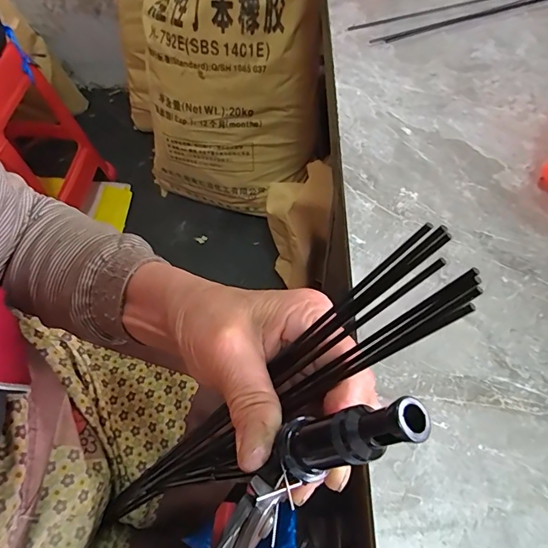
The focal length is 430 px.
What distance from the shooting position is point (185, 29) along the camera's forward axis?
3.180 feet

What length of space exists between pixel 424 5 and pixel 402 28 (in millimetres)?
53

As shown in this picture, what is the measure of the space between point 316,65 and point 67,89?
1.125m

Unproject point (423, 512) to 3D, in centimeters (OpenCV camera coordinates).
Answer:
(8.5, 13.6, 24.6)

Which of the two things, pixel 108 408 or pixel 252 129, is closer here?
pixel 108 408

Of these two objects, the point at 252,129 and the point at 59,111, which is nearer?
the point at 252,129

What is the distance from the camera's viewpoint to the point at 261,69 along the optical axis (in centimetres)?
101.8

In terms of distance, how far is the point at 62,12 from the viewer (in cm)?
154.7

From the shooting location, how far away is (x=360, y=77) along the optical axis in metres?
0.451

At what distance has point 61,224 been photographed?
13.06 inches

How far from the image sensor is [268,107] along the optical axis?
1.095 metres

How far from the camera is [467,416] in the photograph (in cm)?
27.2

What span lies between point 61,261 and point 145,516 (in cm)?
30.0

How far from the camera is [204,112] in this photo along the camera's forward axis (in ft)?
3.631

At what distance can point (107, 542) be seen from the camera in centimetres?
41.4

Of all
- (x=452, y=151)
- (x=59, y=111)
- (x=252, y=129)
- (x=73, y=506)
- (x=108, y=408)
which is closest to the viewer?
(x=73, y=506)

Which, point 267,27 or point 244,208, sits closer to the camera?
point 267,27

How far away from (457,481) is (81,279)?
27.1 centimetres

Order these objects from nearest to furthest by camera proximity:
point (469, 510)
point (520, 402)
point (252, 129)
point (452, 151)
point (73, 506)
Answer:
1. point (469, 510)
2. point (520, 402)
3. point (73, 506)
4. point (452, 151)
5. point (252, 129)

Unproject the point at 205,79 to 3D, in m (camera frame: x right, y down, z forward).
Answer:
(-0.164, -0.468, 1.047)

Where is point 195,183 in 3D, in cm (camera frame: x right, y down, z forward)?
(-23.6, -27.2, 130.3)

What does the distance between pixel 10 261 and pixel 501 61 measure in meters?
0.504

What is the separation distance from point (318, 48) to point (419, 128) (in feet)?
2.538
